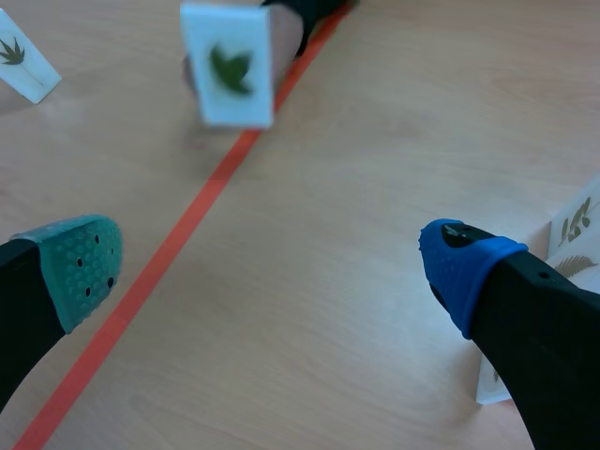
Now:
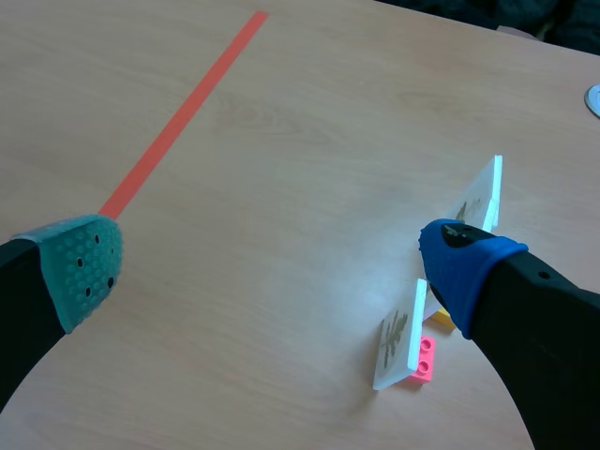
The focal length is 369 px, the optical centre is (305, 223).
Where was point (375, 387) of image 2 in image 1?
[479, 401]
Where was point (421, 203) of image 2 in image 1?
[525, 199]
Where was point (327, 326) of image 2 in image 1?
[423, 330]
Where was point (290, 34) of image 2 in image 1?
[372, 24]
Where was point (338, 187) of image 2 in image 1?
[430, 181]
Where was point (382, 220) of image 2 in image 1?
[480, 218]
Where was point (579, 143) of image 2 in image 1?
out of view
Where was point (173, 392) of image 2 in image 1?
[264, 388]
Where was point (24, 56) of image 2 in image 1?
[124, 64]
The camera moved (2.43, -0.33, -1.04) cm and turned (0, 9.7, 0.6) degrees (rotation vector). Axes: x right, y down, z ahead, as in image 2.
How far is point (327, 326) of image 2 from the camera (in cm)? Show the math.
In image 1: (423, 330)
Lens distortion: small
With the camera's turn undone = (423, 330) rotated by (0, -9.7, -0.6) degrees = (358, 325)
Shift in x = 358 - 327 = 31 px
Pixels from centre = 358 - 305 = 53 px
Depth = (focal length × move right - pixels from centre × move ahead) / shift = (369 × 2.43 - 53 × (-1.04)) / 31 = (896.67 - (-55.12)) / 31 = 951.79 / 31 = 30.7 cm
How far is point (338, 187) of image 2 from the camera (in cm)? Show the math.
In image 1: (430, 181)
Lens distortion: small
With the camera's turn undone = (430, 181) rotated by (0, -9.7, -0.6) degrees = (363, 182)
Shift in x = 363 - 338 = 25 px
Pixels from centre = 363 - 305 = 58 px
Depth = (focal length × move right - pixels from centre × move ahead) / shift = (369 × 2.43 - 58 × (-1.04)) / 25 = (896.67 - (-60.32)) / 25 = 956.99 / 25 = 38.3 cm
